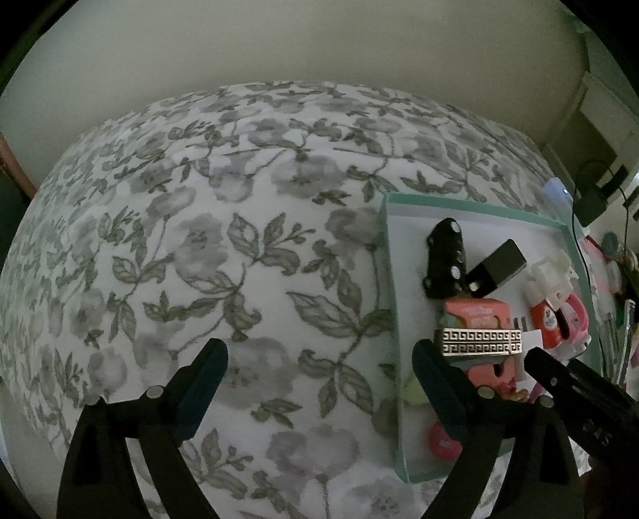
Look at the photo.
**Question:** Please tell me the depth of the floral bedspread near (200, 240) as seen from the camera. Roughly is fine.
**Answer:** roughly 0.21 meters

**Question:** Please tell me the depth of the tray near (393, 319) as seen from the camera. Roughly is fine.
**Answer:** roughly 0.17 meters

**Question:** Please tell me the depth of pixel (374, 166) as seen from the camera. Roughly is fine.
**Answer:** roughly 0.25 meters

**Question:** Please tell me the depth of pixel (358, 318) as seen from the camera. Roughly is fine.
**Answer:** roughly 0.19 meters

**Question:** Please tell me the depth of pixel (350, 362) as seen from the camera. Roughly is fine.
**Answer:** roughly 0.17 meters

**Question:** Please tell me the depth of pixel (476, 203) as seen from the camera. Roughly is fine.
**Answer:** roughly 0.20 meters

